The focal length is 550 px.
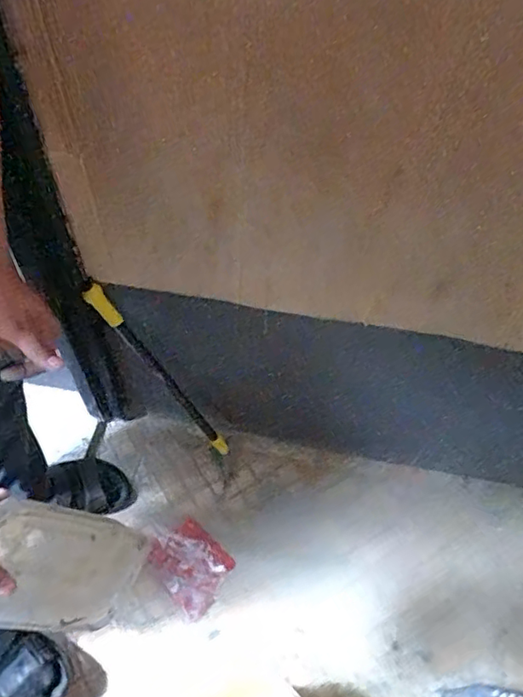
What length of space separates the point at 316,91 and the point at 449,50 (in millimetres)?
151

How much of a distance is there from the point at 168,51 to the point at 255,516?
937mm

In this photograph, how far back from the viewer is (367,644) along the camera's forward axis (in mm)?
1092

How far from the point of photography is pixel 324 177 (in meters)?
0.645

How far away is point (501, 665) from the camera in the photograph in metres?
1.078

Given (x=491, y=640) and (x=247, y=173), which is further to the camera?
(x=491, y=640)

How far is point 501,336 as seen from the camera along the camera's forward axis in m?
0.815

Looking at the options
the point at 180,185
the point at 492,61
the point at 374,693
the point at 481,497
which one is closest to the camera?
the point at 492,61

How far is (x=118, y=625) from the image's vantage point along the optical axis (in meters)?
1.079

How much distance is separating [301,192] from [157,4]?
9.89 inches

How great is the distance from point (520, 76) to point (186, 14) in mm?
316

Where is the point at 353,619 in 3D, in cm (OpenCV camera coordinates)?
(18.6, 54.7, 111.9)

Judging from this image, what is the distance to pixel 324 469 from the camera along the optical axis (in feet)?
4.267

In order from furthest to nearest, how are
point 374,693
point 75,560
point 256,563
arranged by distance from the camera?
point 256,563 → point 374,693 → point 75,560

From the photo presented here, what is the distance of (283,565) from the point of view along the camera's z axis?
1.160 metres

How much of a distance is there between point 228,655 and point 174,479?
1.226ft

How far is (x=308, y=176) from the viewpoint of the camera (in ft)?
2.137

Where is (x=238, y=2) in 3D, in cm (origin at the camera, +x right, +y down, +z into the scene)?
(-2.1, -31.6, 50.7)

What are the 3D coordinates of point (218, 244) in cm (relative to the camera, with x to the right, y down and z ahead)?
(-6.0, -14.5, 76.9)

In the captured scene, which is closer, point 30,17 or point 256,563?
point 30,17

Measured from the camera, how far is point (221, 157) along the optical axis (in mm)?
656

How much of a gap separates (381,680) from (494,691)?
240 millimetres

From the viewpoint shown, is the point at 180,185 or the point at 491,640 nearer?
the point at 180,185
